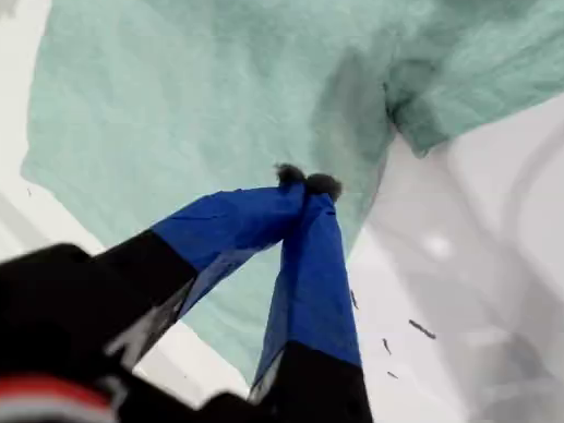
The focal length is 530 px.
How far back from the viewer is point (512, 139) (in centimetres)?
22.1

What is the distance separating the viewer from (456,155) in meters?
0.235

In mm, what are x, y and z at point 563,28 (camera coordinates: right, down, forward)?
(105, -68, 200)

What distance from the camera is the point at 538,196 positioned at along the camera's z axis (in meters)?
0.222

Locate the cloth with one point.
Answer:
(201,76)

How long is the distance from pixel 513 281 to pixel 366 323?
0.262ft

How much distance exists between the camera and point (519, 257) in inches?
9.19

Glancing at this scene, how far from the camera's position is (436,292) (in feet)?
0.844

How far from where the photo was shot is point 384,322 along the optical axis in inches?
10.91

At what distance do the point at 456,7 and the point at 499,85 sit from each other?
1.39 inches

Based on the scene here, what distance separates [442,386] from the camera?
26.9 cm

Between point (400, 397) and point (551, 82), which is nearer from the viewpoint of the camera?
point (551, 82)

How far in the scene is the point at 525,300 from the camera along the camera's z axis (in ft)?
0.778

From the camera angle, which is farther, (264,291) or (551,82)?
(264,291)

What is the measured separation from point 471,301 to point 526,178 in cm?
6.4

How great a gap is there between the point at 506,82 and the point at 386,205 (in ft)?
0.253

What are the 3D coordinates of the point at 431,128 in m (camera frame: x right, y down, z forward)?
(0.066, -0.037, 0.235)
